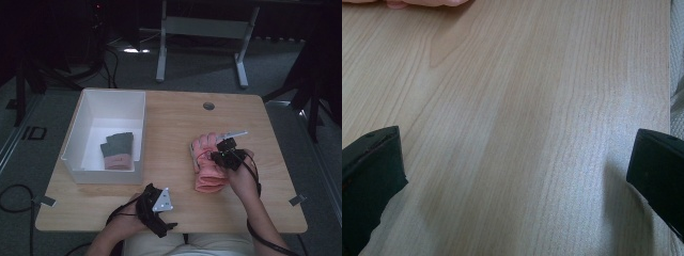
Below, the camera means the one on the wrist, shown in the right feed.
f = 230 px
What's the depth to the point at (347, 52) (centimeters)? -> I'd estimate 14.5 centimeters.
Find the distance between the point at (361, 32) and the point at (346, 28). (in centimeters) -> I'd say 1.5 centimeters.
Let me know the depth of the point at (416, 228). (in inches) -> 3.8 inches, roughly.
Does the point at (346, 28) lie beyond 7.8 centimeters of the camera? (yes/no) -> Yes
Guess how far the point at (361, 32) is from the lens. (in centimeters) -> Approximately 15.4 centimeters.
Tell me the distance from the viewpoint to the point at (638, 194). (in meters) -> Around 0.100 meters.
